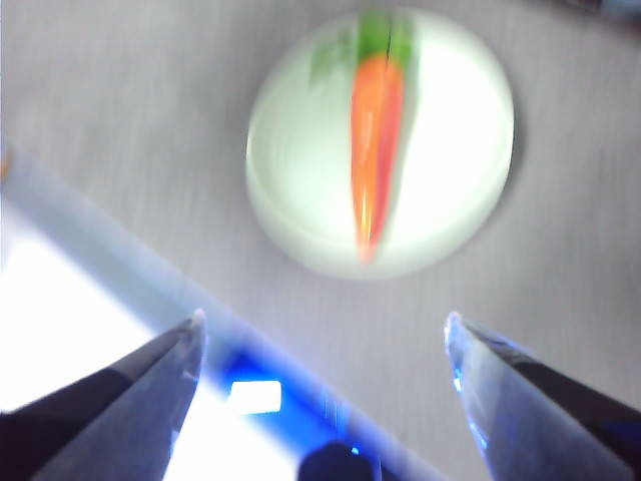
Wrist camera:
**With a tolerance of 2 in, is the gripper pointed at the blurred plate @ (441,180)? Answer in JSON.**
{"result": false}

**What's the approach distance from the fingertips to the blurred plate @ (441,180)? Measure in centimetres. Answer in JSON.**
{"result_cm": 21.4}

